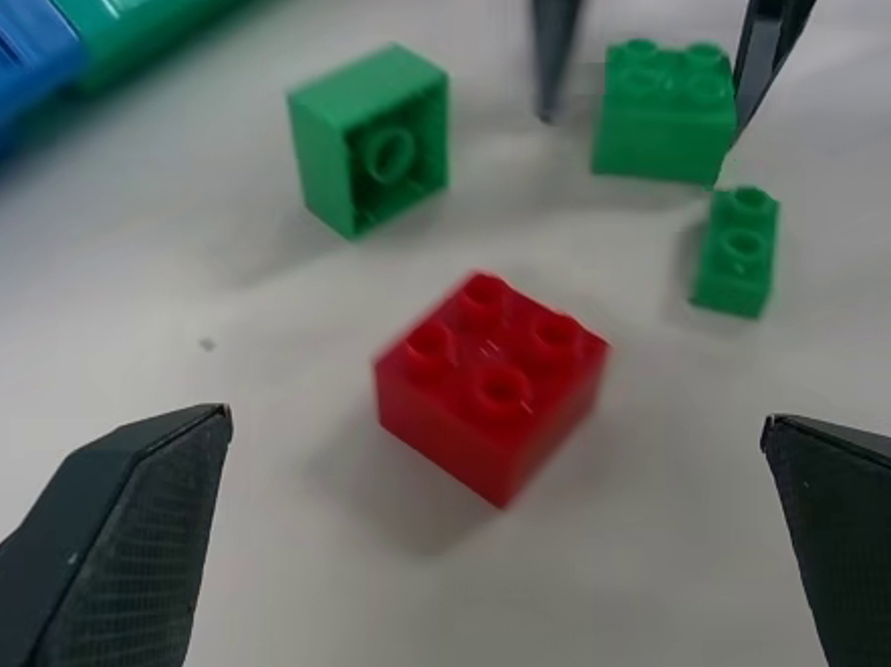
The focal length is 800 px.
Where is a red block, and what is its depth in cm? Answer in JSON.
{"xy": [488, 379], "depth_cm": 13.8}
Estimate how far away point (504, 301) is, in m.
0.15
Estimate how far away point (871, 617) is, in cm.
7.9
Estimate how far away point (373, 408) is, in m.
0.16
